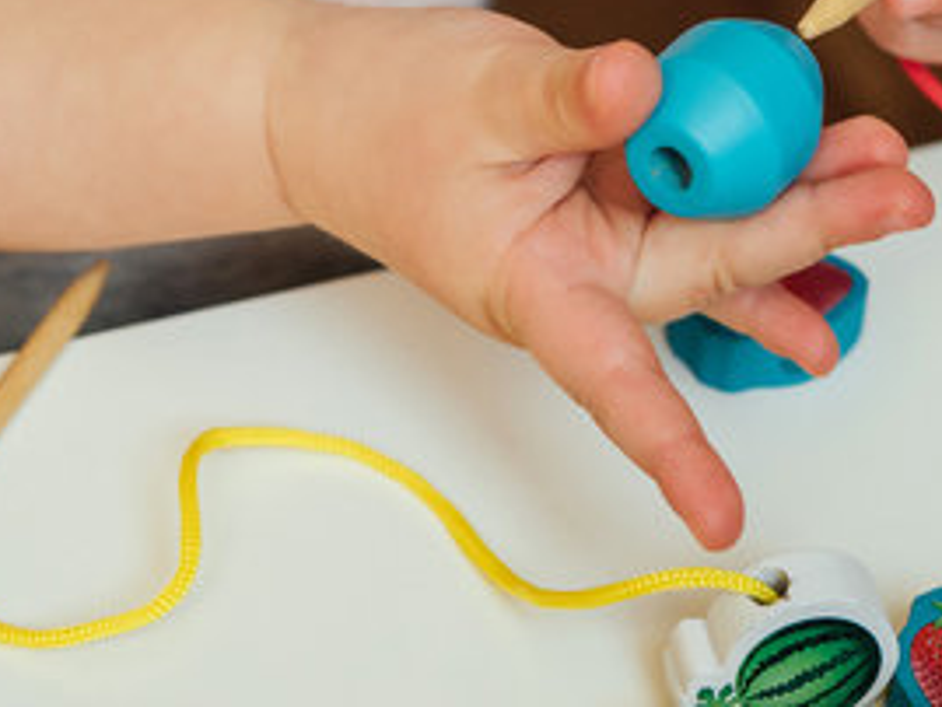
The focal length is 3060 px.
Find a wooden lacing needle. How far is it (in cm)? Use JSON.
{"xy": [33, 362], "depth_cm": 42.6}
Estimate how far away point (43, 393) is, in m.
0.426
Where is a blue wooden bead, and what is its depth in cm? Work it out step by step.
Location: (730, 120)
Edge pixels: (667, 211), (789, 33)
Size in the image = √((789 - 667)² + (211 - 33)²) = 216 px
Actual size ≈ 2.7 cm
Depth = focal length × actual size / size in the image = 3060 × 2.7 / 216 = 38.2 cm
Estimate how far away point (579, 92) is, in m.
0.376
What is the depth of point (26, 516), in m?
0.411
